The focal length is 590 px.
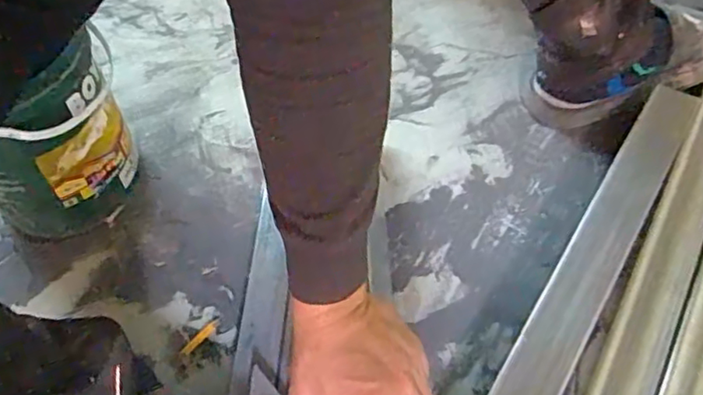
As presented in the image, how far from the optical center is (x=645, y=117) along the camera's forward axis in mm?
677

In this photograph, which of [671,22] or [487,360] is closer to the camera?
[487,360]

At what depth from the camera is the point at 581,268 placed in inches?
22.30

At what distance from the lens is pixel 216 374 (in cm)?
55.4

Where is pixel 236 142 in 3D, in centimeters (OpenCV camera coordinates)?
(-13.9, -6.6, 71.2)

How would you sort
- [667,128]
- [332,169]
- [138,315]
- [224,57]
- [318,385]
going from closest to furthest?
[332,169] → [318,385] → [138,315] → [667,128] → [224,57]

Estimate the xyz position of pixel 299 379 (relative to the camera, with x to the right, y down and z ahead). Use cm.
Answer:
(-4.0, 13.8, 44.6)

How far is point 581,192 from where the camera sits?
2.189ft

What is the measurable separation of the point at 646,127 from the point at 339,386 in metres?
0.466

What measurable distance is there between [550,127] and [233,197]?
382mm

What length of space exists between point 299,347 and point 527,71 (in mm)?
499

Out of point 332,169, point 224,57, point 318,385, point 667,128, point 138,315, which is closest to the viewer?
point 332,169

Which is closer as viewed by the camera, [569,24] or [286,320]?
[286,320]

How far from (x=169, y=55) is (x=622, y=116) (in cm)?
57.4

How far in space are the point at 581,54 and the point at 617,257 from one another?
0.735 feet

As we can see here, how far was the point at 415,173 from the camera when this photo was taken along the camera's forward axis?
69.2 centimetres

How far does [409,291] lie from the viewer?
0.609 m

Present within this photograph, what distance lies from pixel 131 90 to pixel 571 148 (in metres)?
0.550

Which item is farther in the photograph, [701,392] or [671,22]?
[671,22]

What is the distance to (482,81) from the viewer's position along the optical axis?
2.535 ft

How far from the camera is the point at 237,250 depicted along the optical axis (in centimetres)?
62.8

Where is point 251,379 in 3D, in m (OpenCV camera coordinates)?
(-0.088, 0.161, 0.516)

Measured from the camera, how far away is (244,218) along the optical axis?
2.130 feet
